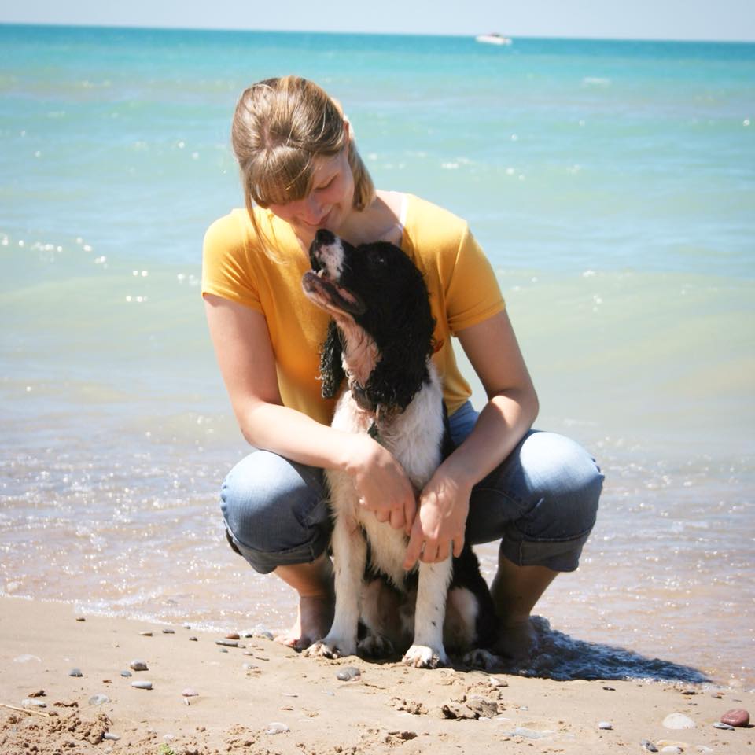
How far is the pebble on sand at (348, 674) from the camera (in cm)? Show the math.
Endpoints: (335, 676), (360, 672)
Physical size ≈ 6.7 cm
Apparent size = √((360 - 335)² + (676 - 672)²) = 25 px
Focal length ≈ 1120 px
Distance from the camera = focal length · physical size / apparent size = 1120 · 6.7 / 25 = 300.2 cm
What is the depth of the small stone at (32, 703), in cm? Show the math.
Endpoints: (21, 702), (46, 703)
Physical size ≈ 5.6 cm
Apparent size = √((46 - 21)² + (703 - 702)²) = 25 px
Distance from the camera = focal length · physical size / apparent size = 1120 · 5.6 / 25 = 250.9 cm
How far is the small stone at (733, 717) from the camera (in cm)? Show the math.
Endpoints: (720, 718), (750, 718)
Physical size ≈ 7.4 cm
Apparent size = 750 - 720 = 30 px
Distance from the camera = focal length · physical size / apparent size = 1120 · 7.4 / 30 = 276.3 cm
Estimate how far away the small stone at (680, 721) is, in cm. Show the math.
Endpoints: (662, 723), (695, 723)
Physical size ≈ 8.2 cm
Apparent size = 695 - 662 = 33 px
Distance from the camera = focal length · physical size / apparent size = 1120 · 8.2 / 33 = 278.3 cm
